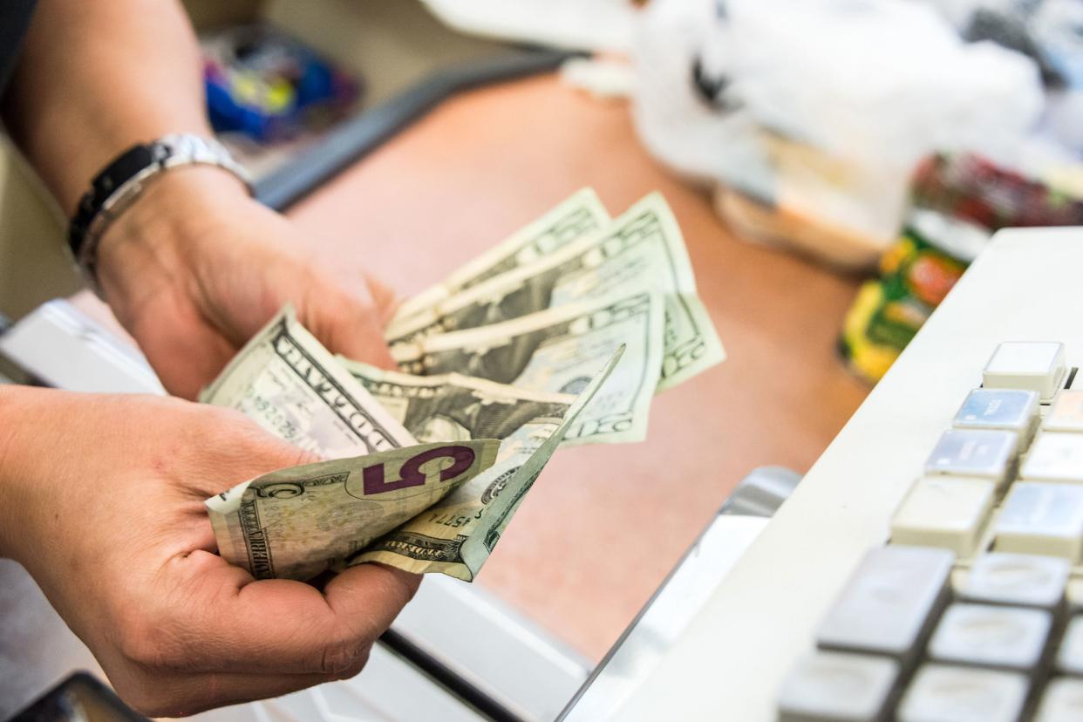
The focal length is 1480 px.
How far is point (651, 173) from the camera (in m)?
0.655
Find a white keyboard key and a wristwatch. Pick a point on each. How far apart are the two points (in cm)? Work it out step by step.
White keyboard key: at (888, 601), depth ≈ 30.4 cm
Wristwatch: at (133, 185), depth ≈ 51.5 cm
Offset across the image ≈ 24.1 cm
Depth offset = 51.5 − 30.4 = 21.1 cm
Straight-line distance = √(offset across the image² + depth offset²) = √(24.1² + 21.1²) = 32.0 cm
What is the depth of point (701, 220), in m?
0.628
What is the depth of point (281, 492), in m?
0.367
